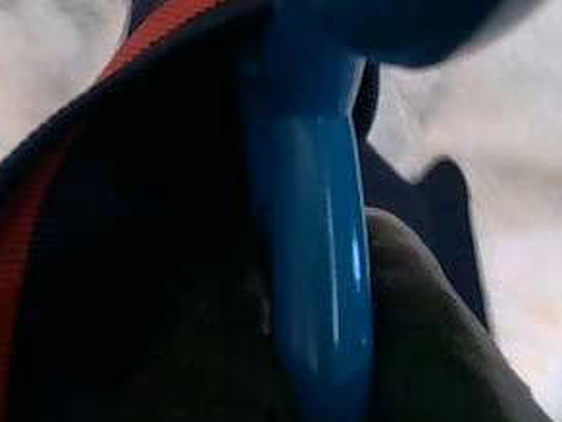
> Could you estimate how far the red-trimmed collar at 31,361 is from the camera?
89 mm.
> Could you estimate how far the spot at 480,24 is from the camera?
68 mm.
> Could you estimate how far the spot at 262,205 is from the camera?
71 mm.
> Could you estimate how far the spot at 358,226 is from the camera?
69 mm.
